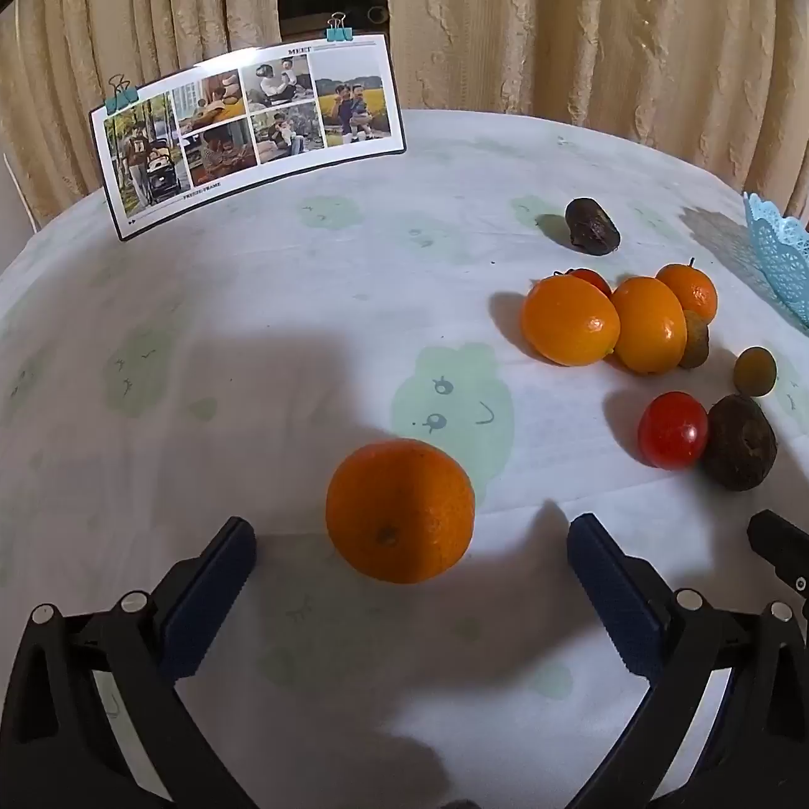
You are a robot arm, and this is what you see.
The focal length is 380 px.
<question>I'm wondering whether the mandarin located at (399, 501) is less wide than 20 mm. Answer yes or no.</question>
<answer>no</answer>
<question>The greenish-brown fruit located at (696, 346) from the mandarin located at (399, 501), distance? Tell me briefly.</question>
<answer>approx 157 mm</answer>
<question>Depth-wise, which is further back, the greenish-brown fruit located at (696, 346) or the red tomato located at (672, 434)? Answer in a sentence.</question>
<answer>The greenish-brown fruit is the more distant one.</answer>
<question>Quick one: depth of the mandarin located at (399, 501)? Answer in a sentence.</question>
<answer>The mandarin located at (399, 501) sits about 86 mm away.</answer>
